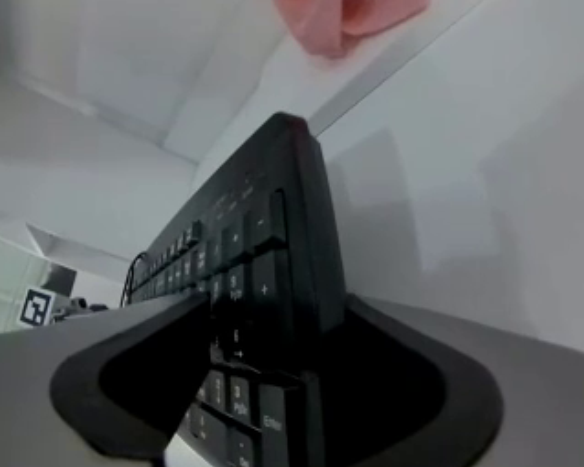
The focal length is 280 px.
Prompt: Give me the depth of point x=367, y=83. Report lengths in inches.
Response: Approximately 5 in

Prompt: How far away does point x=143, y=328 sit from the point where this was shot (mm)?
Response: Approximately 77 mm

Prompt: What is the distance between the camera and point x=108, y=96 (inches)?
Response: Approximately 15 in

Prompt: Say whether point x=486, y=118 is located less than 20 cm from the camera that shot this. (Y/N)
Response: Y

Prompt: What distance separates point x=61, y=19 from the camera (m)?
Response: Approximately 0.25 m

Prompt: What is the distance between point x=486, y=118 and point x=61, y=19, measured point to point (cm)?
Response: Approximately 51 cm

